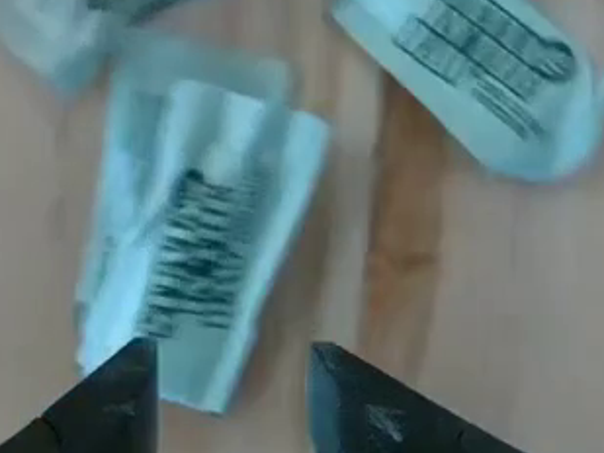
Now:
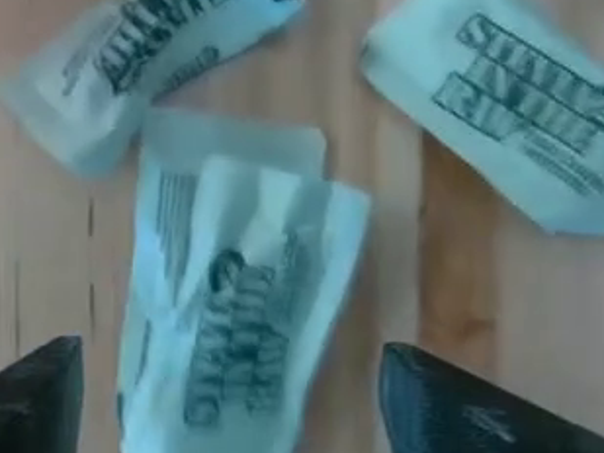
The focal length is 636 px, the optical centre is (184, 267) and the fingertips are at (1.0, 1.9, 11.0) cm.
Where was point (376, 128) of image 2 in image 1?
[340, 64]
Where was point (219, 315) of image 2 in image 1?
[181, 231]
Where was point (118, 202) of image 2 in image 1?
[88, 117]
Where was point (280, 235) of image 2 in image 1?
[242, 159]
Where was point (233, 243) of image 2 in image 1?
[197, 163]
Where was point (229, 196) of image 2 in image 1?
[196, 119]
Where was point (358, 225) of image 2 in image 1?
[316, 155]
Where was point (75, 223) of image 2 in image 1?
[45, 134]
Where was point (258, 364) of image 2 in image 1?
[215, 281]
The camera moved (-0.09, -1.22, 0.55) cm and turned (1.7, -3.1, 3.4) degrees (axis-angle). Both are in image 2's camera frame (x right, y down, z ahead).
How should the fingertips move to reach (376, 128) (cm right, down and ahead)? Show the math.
Same point in image 1: (340, 64)
Lens distortion: small
With the camera's turn undone = (340, 64) rotated by (-1.7, 3.1, -3.4) degrees = (363, 72)
Shift in y = 72 - 128 = -56 px
Pixels from centre = 72 - 267 = -195 px
Depth = (focal length × move down - pixels from centre × move ahead) / shift = (636 × (-1.22) - (-195) × 0.55) / (-56) = (-775.92 - (-107.25)) / (-56) = -668.67 / (-56) = 11.9 cm
Right of the camera = (x - centre x) × depth / focal length = (376 - 184) × 11.9 / 636 = 3.6 cm
Down from the camera = (y - centre y) × depth / focal length = (128 - 267) × 11.9 / 636 = -2.6 cm
From the fingertips = (right, down, depth) - fingertips = (3.6, -2.6, 11.9) - (1.0, 1.9, 11.0) = (2.6, -4.5, 0.9) cm
Between the fingers? no
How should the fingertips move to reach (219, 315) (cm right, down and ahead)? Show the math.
Same point in image 1: (181, 231)
Lens distortion: small
With the camera's turn undone = (181, 231) rotated by (-1.7, 3.1, -3.4) degrees = (214, 249)
Shift in y = 249 - 315 = -66 px
Pixels from centre = 249 - 267 = -18 px
Depth = (focal length × move down - pixels from centre × move ahead) / shift = (636 × (-1.22) - (-18) × 0.55) / (-66) = (-775.92 - (-9.9)) / (-66) = -766.02 / (-66) = 11.6 cm
Right of the camera = (x - centre x) × depth / focal length = (219 - 184) × 11.6 / 636 = 0.6 cm
Down from the camera = (y - centre y) × depth / focal length = (315 - 267) × 11.6 / 636 = 0.9 cm
From the fingertips = (right, down, depth) - fingertips = (0.6, 0.9, 11.6) - (1.0, 1.9, 11.0) = (-0.4, -1.0, 0.6) cm
Between the fingers? maybe
